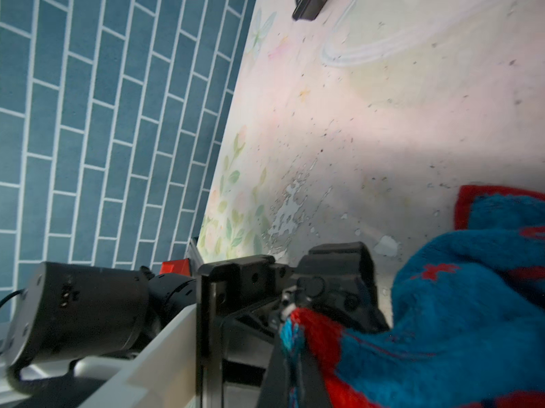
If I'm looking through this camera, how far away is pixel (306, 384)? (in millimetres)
I'd say 65 mm.
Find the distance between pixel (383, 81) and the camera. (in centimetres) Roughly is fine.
The depth is 22 cm.
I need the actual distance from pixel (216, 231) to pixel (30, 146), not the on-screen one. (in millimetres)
Close to 368 mm.
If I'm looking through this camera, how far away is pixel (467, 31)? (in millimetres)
It's roughly 166 mm from the lens.
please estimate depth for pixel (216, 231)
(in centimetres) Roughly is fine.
I'd estimate 53 cm.
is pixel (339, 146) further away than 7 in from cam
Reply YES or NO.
YES
